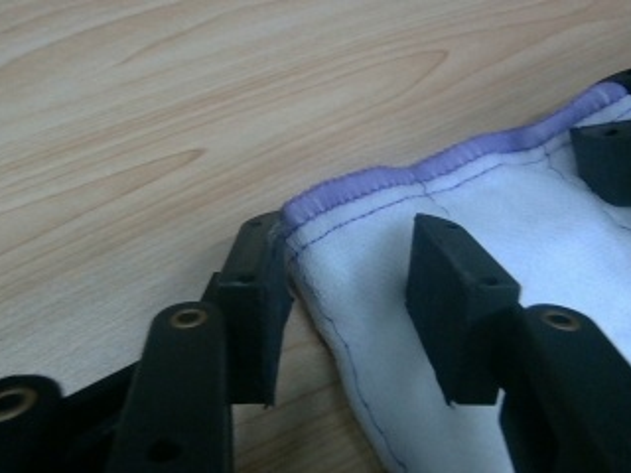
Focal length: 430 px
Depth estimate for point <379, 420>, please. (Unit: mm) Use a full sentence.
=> The distance from the camera to point <379, 420> comes out to 86mm.
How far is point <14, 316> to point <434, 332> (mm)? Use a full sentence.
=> The direct distance between point <14, 316> and point <434, 332> works out to 97mm.
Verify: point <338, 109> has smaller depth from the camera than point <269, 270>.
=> No
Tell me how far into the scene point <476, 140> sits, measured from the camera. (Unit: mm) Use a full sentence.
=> The camera sees point <476, 140> at a depth of 119mm.
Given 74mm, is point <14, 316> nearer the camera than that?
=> No
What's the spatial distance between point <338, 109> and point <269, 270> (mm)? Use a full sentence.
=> The distance from point <338, 109> to point <269, 270> is 83mm.
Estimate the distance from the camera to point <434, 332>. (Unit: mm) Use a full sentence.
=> The estimated depth of point <434, 332> from the camera is 81mm.
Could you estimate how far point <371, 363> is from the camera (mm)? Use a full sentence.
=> The distance between the lens and point <371, 363> is 87mm.
